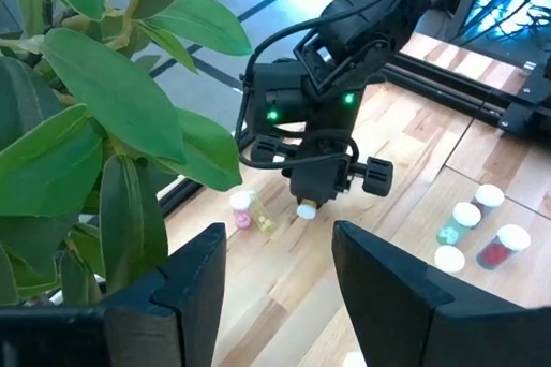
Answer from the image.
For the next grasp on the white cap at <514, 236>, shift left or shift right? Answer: Right for the white cap at <514, 236>.
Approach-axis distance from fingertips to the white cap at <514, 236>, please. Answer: The white cap at <514, 236>: 0.219 meters.
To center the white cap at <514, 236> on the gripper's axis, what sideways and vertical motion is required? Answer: Move 0.266 meters to the right and 0.124 meters down.
